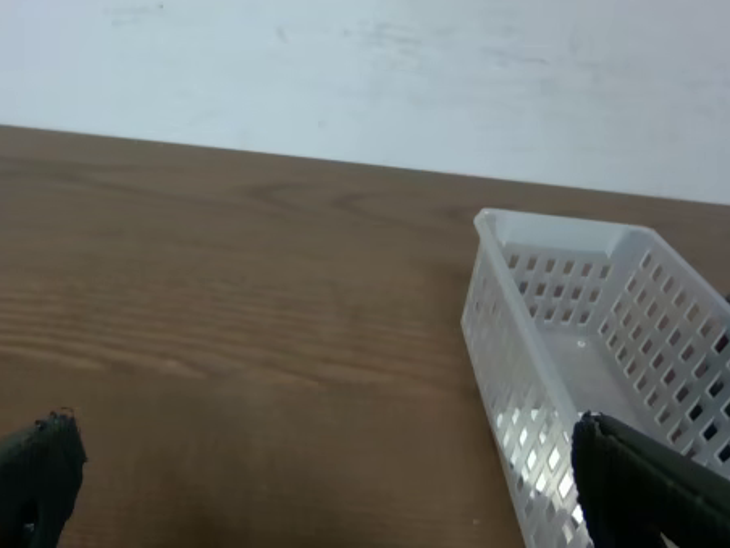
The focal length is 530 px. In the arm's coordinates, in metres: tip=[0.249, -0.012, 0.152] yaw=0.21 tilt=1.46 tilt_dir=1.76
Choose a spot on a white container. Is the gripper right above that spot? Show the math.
White container: at (609, 338)
Going straight down, the gripper lands: below the picture
Gap right in the picture ≈ 0.227 m
Gap up in the picture ≈ 0.219 m
Picture right, in the arm's axes = (cos(yaw), sin(yaw)) = (cos(0.21), sin(0.21)) = (0.978, 0.208)
Picture up, in the arm's axes = (-sin(yaw), cos(yaw)) = (-0.208, 0.978)
Move = gap right × picture right + gap up × picture up = 0.227 × (0.978, 0.208) + 0.219 × (-0.208, 0.978) = (0.176, 0.261) m
Target = tip + move = (0.249, -0.012) + (0.176, 0.261) = (0.425, 0.249) m
Distance to move = √(0.176² + 0.261²) = 0.315 m
Lined up (within 0.02 m)? 0.315 ≥ 0.02, so no
